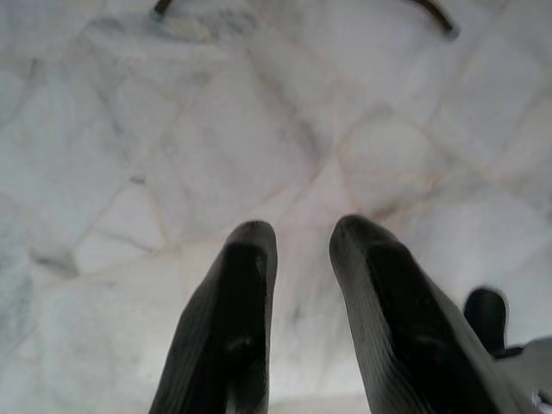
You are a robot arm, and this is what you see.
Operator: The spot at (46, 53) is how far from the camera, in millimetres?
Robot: Close to 817 millimetres.
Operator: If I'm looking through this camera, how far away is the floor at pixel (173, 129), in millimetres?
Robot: It's roughly 762 millimetres from the lens.
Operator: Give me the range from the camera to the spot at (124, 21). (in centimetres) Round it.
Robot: Around 81 centimetres.
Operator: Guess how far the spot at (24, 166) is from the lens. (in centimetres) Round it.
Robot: The camera is 80 centimetres from the spot at (24, 166).
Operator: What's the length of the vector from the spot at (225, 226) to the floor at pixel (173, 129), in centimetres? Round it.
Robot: That's roughly 25 centimetres.
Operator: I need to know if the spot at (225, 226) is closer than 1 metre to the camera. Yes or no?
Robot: Yes
